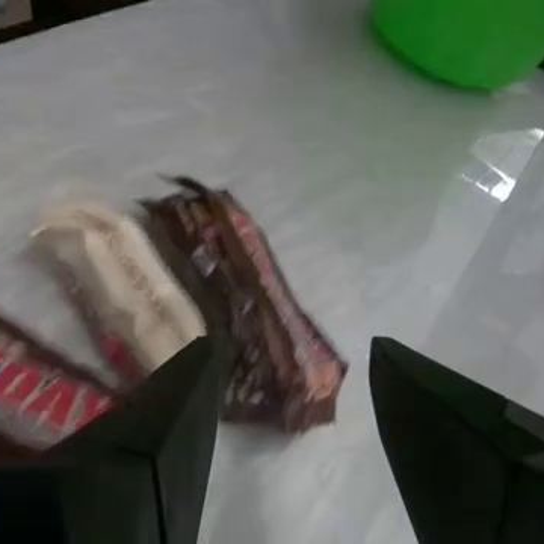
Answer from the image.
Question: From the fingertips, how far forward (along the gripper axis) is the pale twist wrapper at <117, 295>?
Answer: Looks like 0.029 metres.

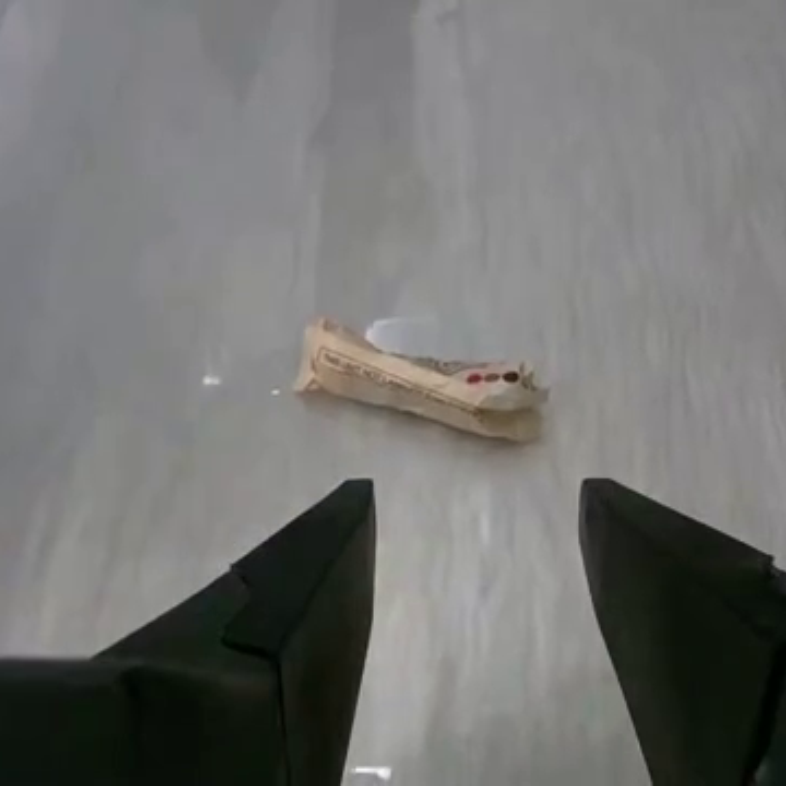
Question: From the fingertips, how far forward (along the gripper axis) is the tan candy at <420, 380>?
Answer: Looks like 0.092 metres.

